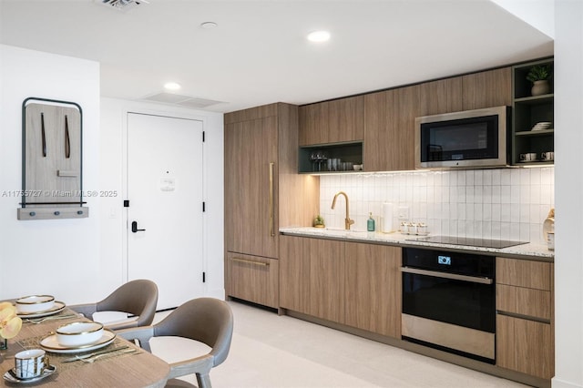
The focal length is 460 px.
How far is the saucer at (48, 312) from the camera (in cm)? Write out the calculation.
Opposite edges: (21, 318), (65, 304)
Actual size ≈ 22.3 cm
Apparent size = √((65 − 21)² + (318 − 304)²) = 46 px
Depth = focal length × actual size / apparent size = 460 × 22.3 / 46 = 223.0 cm
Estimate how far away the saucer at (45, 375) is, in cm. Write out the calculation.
Opposite edges: (3, 376), (56, 372)
Actual size ≈ 17.1 cm
Apparent size = √((56 − 3)² + (376 − 372)²) = 53 px
Depth = focal length × actual size / apparent size = 460 × 17.1 / 53 = 148.4 cm
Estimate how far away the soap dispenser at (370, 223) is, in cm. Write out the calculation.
Opposite edges: (371, 212), (370, 231)
Actual size ≈ 19.6 cm
Apparent size = √((371 − 370)² + (231 − 212)²) = 19 px
Depth = focal length × actual size / apparent size = 460 × 19.6 / 19 = 474.5 cm
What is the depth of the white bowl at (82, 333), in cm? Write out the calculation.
Opposite edges: (55, 336), (104, 328)
Actual size ≈ 18.7 cm
Apparent size = √((104 − 55)² + (336 − 328)²) = 50 px
Depth = focal length × actual size / apparent size = 460 × 18.7 / 50 = 172.0 cm
